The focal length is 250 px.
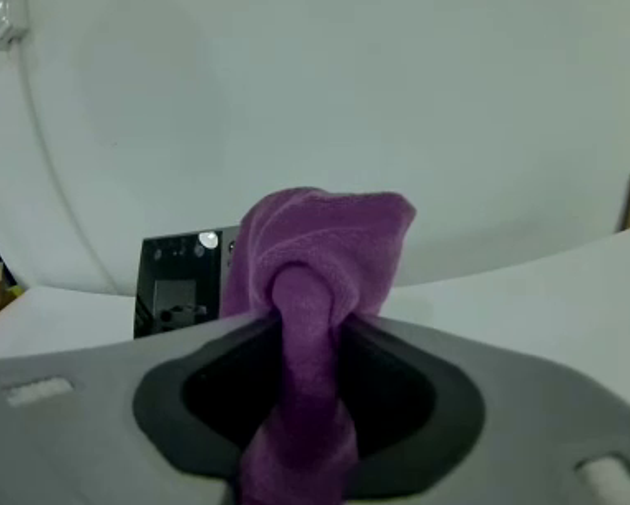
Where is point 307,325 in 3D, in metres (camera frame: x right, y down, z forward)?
(-0.003, 0.030, 0.104)

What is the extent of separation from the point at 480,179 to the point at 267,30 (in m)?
0.34

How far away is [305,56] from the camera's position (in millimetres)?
217

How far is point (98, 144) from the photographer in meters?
0.26

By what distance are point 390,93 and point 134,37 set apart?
0.32m

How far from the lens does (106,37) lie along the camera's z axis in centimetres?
17.9

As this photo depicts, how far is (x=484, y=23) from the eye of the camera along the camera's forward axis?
0.618 ft

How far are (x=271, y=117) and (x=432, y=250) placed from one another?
295mm

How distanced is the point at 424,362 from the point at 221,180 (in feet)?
0.98

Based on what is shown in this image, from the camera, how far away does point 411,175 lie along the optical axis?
0.30m

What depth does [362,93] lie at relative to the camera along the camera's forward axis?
0.791 feet

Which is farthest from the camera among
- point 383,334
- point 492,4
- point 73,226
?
point 73,226

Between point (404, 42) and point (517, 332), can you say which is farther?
point (404, 42)

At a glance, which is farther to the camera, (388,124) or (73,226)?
(73,226)

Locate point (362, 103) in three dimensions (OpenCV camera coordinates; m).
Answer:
(0.056, -0.167, 0.248)

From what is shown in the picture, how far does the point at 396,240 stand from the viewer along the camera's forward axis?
0.353 ft

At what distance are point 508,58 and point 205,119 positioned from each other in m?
0.40

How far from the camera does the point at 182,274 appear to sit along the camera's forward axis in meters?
0.18

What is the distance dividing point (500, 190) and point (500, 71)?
0.17 meters

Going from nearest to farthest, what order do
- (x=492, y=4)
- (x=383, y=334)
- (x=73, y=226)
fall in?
(x=383, y=334) → (x=492, y=4) → (x=73, y=226)

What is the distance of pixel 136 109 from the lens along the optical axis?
0.24 m

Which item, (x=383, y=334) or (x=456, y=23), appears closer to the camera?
(x=383, y=334)

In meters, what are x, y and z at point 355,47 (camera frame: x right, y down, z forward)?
(0.047, -0.219, 0.211)
